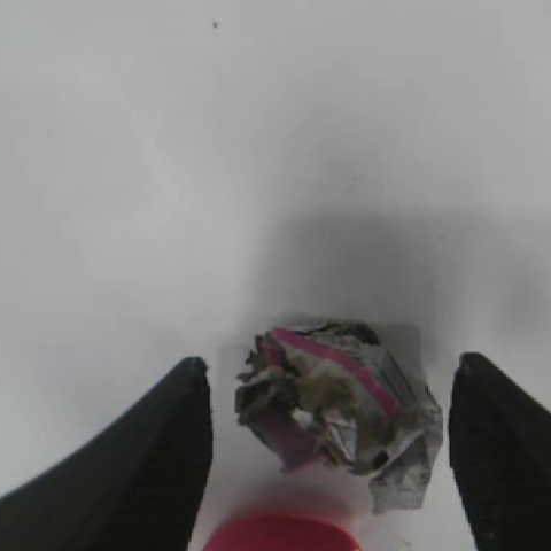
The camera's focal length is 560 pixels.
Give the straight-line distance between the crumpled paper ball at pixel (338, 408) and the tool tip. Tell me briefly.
About 1.7 cm from the crumpled paper ball at pixel (338, 408).
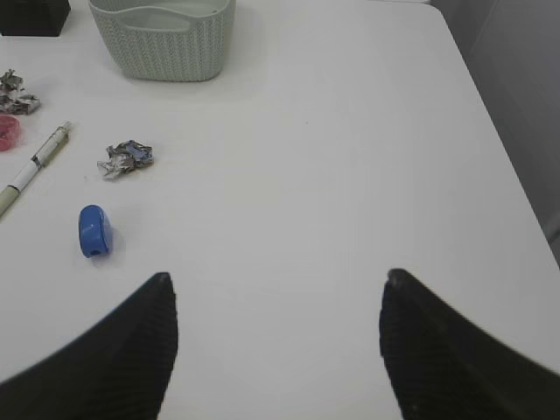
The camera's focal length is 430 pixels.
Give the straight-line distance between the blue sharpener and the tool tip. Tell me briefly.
About 27.3 cm from the blue sharpener.
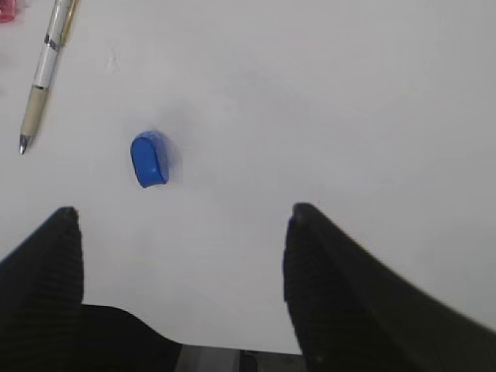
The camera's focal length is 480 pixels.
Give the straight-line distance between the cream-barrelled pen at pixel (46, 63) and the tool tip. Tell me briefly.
About 28.1 cm from the cream-barrelled pen at pixel (46, 63).
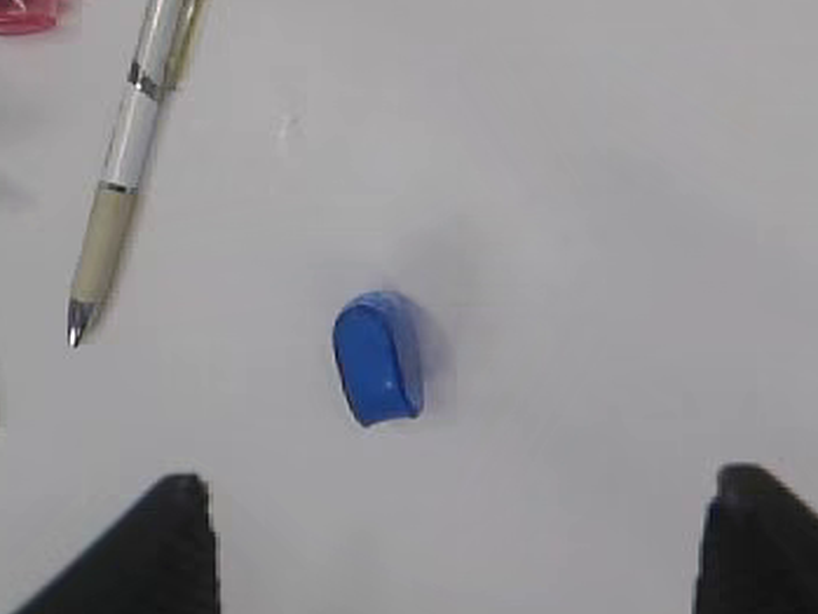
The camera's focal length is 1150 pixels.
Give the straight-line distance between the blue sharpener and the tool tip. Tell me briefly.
About 21.6 cm from the blue sharpener.
